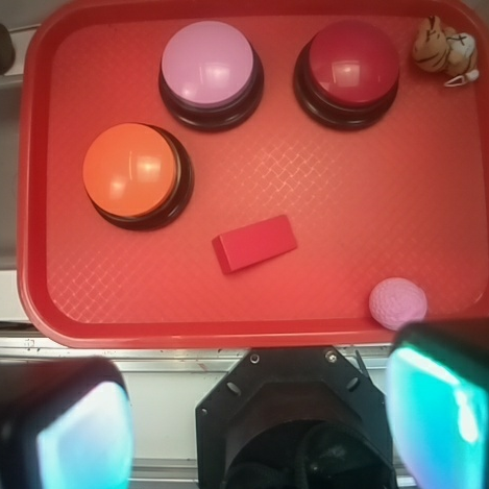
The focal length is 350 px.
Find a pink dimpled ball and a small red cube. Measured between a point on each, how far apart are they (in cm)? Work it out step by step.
Pink dimpled ball: pixel (397, 302), depth ≈ 27.1 cm
Small red cube: pixel (253, 243), depth ≈ 29.2 cm
Gap in the image plane ≈ 12.4 cm
Depth gap = 29.2 - 27.1 = 2.1 cm
Straight-line distance = √(gap in the image plane² + depth gap²) = √(12.4² + 2.1²) = 12.6 cm
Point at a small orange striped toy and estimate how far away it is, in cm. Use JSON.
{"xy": [443, 48], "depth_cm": 27.5}
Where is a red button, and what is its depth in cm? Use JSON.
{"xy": [346, 70], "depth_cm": 27.2}
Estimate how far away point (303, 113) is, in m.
0.307
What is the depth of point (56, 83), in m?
0.307
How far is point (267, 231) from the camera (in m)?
0.294
